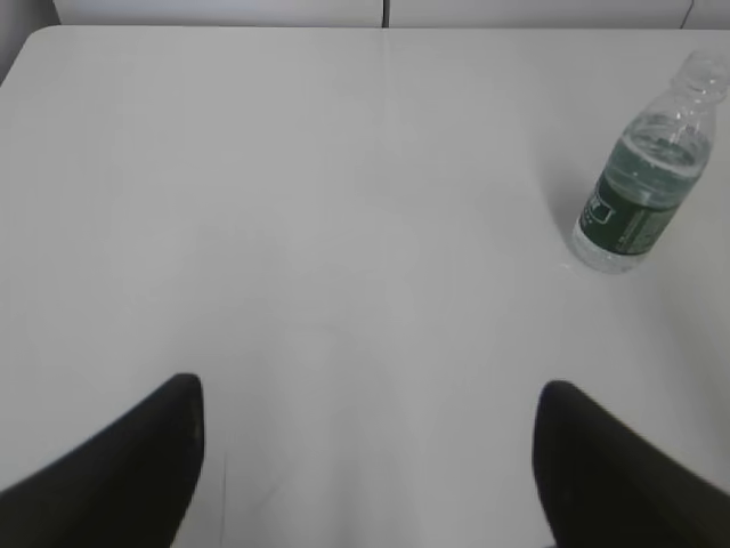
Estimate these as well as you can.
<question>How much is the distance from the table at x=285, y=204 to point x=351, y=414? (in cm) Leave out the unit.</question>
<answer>20.0</answer>
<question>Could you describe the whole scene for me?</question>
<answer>A clear plastic bottle with a dark green label stands toward the right side of a plain white surface, with some clear liquid inside. Two dark gripper fingers reach in from the bottom corners. The rest of the surface is mostly empty.</answer>
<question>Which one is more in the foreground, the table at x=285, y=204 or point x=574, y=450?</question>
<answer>point x=574, y=450</answer>
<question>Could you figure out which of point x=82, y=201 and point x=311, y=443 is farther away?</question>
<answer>point x=82, y=201</answer>
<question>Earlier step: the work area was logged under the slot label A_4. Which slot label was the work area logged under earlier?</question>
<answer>A_4</answer>
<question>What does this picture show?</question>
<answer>It shows a clear bottle with a green label on a white tabletop, seen from above a gripper with two dark fingers.</answer>
